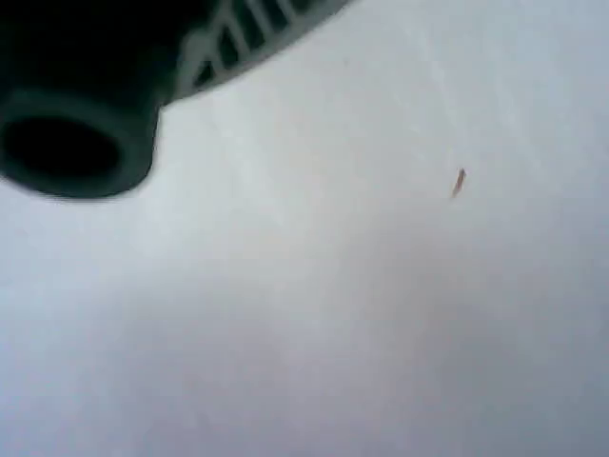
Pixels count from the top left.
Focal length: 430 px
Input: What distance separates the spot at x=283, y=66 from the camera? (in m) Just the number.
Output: 0.174
